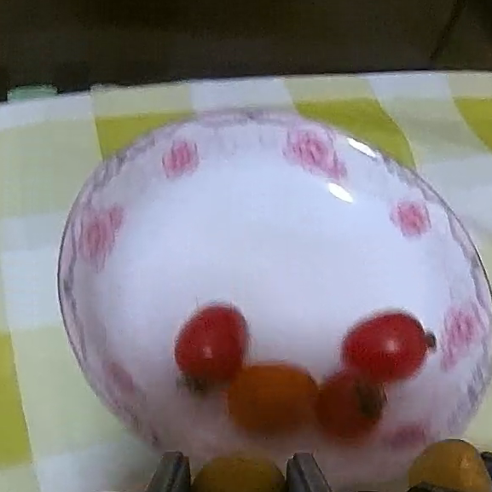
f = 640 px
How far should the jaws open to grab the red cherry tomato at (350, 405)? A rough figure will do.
24 mm
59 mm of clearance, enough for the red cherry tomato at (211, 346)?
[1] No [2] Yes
[2] Yes
